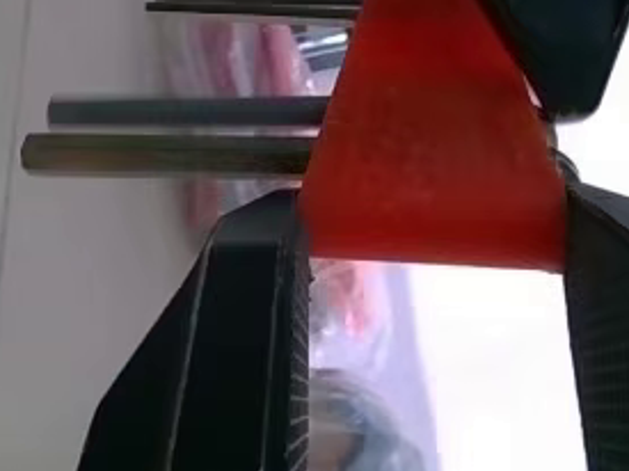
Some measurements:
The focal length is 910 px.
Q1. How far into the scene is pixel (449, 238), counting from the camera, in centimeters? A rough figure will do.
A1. About 9 centimeters.

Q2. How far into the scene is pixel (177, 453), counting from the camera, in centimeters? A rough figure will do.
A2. About 7 centimeters.

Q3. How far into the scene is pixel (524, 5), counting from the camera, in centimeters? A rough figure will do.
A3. About 10 centimeters.

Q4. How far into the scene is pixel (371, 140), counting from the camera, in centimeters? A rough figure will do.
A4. About 10 centimeters.

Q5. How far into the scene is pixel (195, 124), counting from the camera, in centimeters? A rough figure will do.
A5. About 12 centimeters.

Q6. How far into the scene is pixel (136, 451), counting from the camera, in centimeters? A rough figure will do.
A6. About 7 centimeters.

